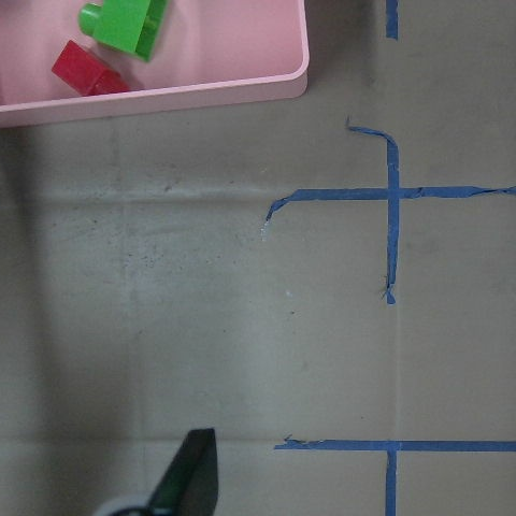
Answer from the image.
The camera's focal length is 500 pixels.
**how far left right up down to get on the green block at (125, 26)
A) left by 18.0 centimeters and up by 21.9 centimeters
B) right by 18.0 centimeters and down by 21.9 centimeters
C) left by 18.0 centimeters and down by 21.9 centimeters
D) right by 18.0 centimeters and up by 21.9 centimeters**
A)

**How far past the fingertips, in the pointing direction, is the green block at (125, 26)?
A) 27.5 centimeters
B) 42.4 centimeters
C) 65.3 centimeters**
A)

